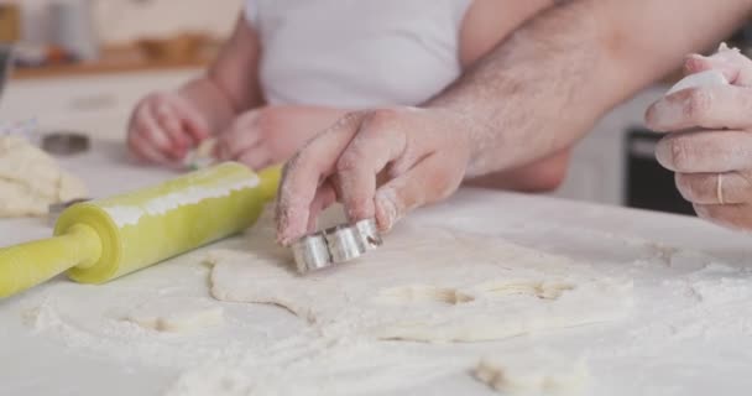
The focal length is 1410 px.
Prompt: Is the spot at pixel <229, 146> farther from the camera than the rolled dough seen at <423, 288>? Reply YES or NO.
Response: YES

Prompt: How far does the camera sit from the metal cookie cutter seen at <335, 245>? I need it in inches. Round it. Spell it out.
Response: thirty-nine inches

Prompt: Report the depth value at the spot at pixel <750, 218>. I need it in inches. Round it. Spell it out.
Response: thirty-eight inches

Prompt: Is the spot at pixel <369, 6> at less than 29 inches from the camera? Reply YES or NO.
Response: NO

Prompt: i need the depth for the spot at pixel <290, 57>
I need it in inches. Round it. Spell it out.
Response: fifty-five inches

